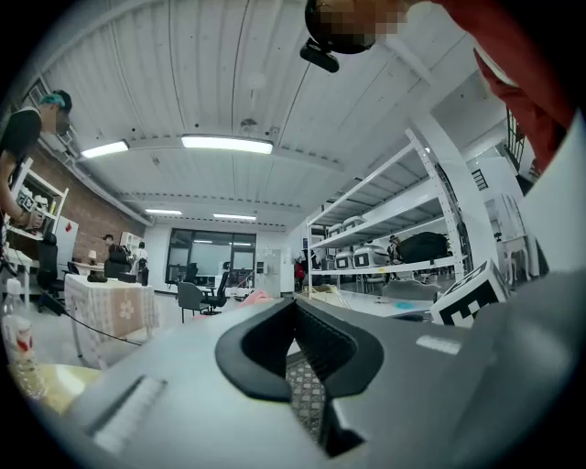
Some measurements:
ok so the spot at x=304, y=209 and the spot at x=346, y=245, which one is further away from the camera in this shot
the spot at x=304, y=209
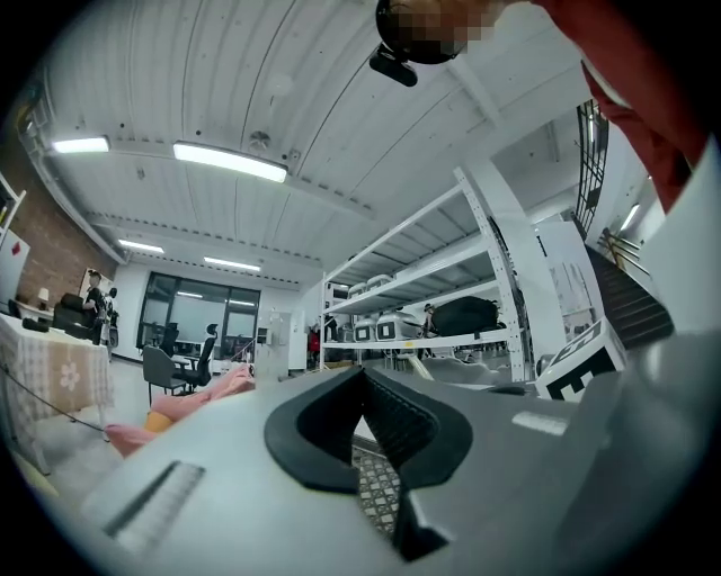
ok so the spot at x=334, y=243 and the spot at x=272, y=379, which one is further away from the camera in this shot
the spot at x=272, y=379
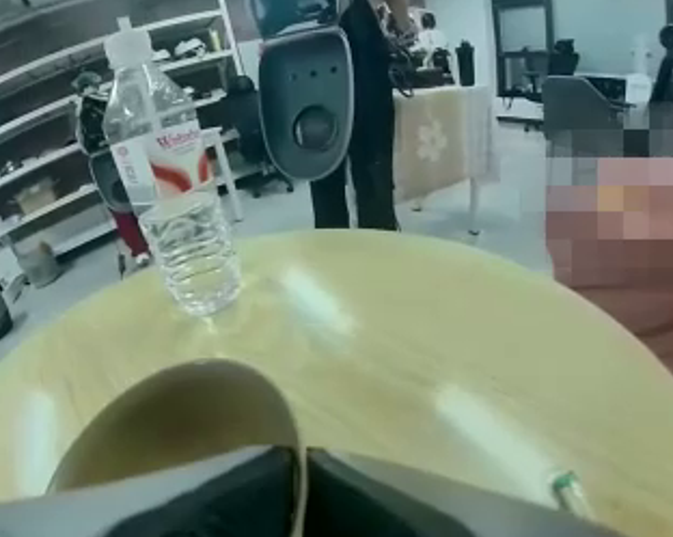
ok so the spot at x=298, y=100 and the spot at x=413, y=270, which one is further away from the camera in this shot
the spot at x=298, y=100
